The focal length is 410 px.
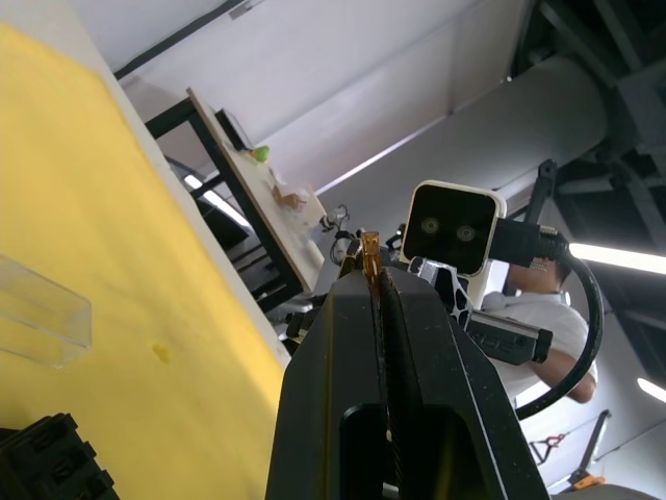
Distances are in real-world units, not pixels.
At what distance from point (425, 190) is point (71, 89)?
48.4 cm

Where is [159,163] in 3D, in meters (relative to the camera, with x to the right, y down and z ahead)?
(-0.270, -0.135, 0.634)

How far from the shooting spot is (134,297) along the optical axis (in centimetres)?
33.2

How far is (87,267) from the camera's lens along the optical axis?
29.9 cm

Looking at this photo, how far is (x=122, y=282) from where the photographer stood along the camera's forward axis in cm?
32.9

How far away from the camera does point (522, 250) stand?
0.647 feet

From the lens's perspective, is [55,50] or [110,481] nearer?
[110,481]

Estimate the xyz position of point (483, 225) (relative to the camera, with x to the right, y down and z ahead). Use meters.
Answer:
(0.074, -0.012, 0.204)

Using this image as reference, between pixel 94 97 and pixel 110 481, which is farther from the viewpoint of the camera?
pixel 94 97

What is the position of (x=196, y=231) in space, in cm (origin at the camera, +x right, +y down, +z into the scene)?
(-19.9, -2.7, 59.4)

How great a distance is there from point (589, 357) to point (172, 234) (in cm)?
44.7

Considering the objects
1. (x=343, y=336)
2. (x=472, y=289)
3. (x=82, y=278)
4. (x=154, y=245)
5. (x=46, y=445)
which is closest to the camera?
(x=343, y=336)

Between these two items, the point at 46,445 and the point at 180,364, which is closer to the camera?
the point at 46,445

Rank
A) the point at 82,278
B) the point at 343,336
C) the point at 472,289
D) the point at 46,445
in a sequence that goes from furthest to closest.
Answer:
the point at 82,278
the point at 472,289
the point at 46,445
the point at 343,336

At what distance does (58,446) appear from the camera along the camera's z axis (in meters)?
0.16

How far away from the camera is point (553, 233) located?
0.643ft

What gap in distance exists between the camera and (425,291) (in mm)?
80

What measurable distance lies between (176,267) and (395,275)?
1.337 ft

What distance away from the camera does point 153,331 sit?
12.86 inches

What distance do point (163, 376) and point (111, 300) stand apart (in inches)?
2.67

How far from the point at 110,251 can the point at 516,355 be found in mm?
316

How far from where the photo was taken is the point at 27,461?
0.497 ft

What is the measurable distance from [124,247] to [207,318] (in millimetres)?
121
